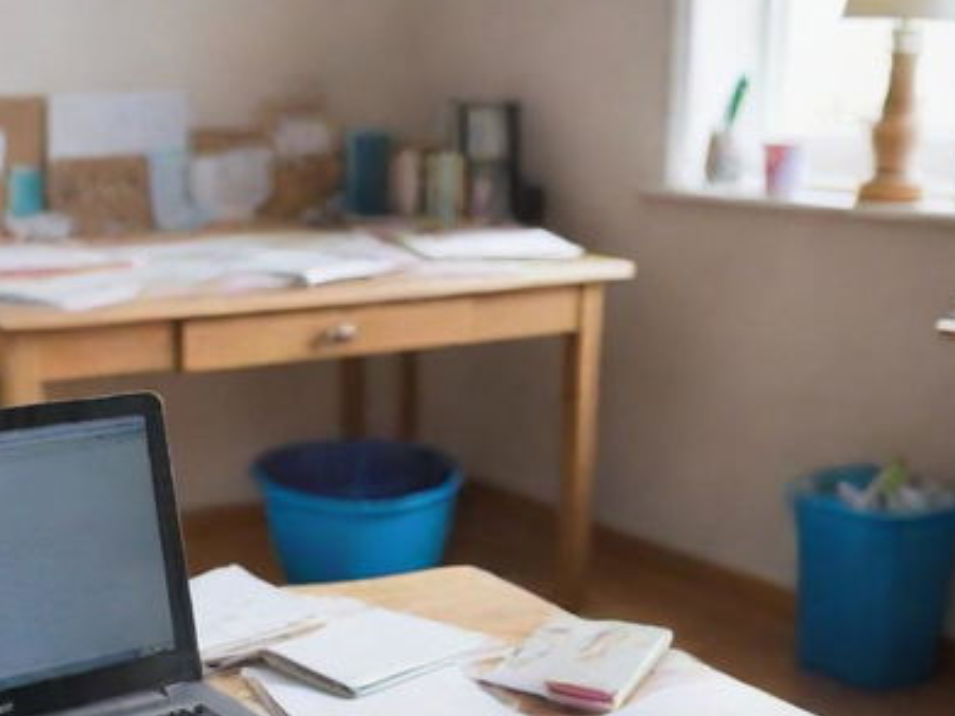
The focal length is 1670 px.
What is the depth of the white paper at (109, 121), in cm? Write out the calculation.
Endpoints: (47, 124), (189, 122)
Real size: about 30.3 cm
Size in pixels = sqrt((189 - 47)^2 + (124 - 122)^2) = 142 px
Distance = focal length * real size / size in pixels = 1670 * 30.3 / 142 = 356.3 cm
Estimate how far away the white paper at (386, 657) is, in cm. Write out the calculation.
Endpoints: (260, 656), (486, 642)
Real size: about 18.9 cm
Size in pixels = sqrt((486 - 260)^2 + (656 - 642)^2) = 226 px
Distance = focal length * real size / size in pixels = 1670 * 18.9 / 226 = 139.7 cm
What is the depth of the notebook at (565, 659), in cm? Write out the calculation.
Endpoints: (482, 680), (672, 634)
Real size: about 15.8 cm
Size in pixels = sqrt((672 - 482)^2 + (680 - 634)^2) = 195 px
Distance = focal length * real size / size in pixels = 1670 * 15.8 / 195 = 135.3 cm
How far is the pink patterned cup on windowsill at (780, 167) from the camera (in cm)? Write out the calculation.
Endpoints: (782, 141), (782, 200)
Real size: about 11.0 cm
Size in pixels = 200 - 141 = 59 px
Distance = focal length * real size / size in pixels = 1670 * 11.0 / 59 = 311.4 cm
